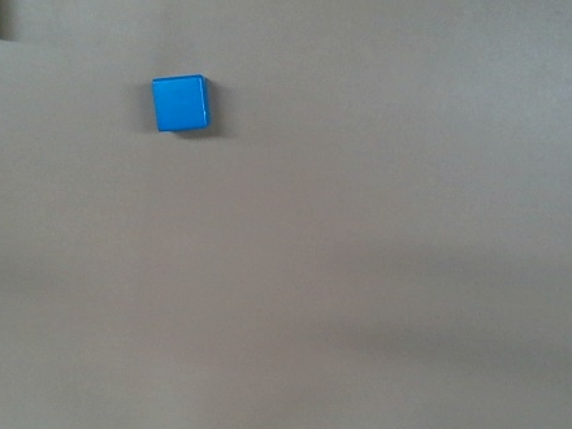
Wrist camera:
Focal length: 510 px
object width the blue cube at (178, 103) ... 0.057 m
the blue cube at (178, 103) z distance from camera ... 0.497 m
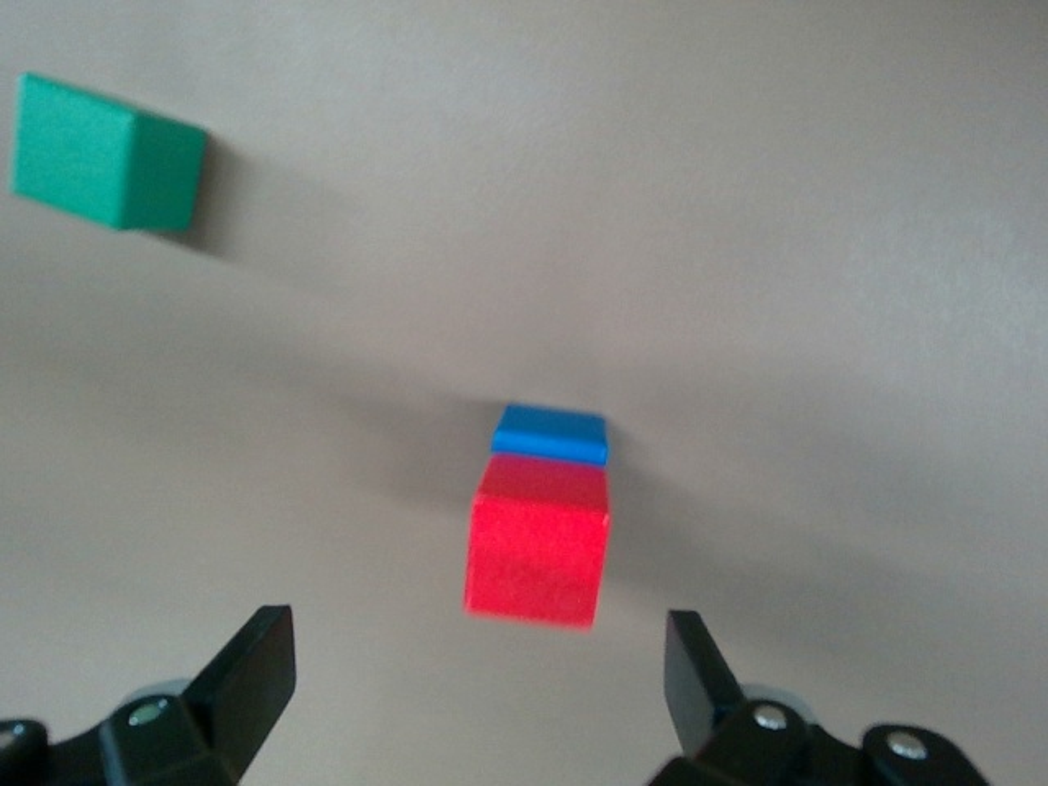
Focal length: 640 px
object width the red block at (537, 551) ... 0.048 m
the green cube at (108, 156) z distance from camera ... 0.252 m
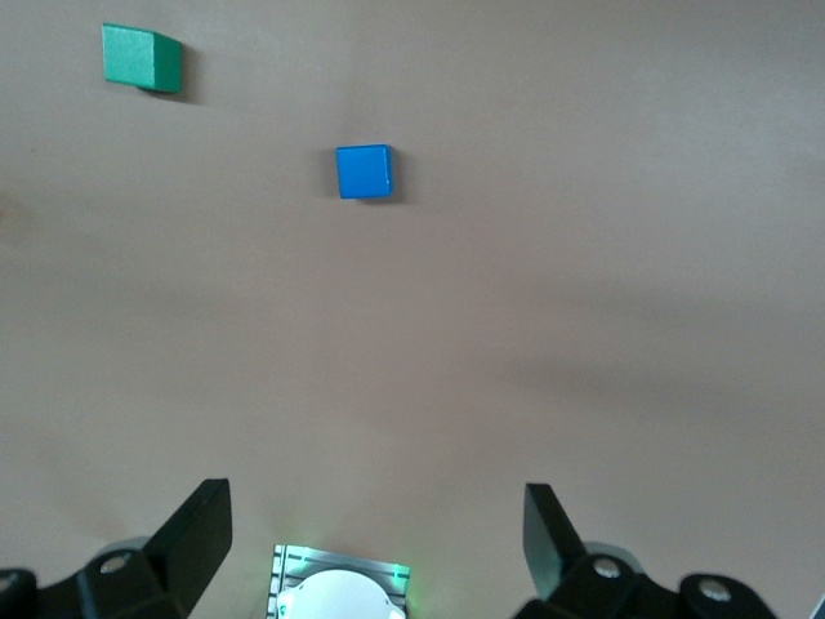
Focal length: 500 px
the blue cube at (364, 172) z distance from camera ... 0.492 m
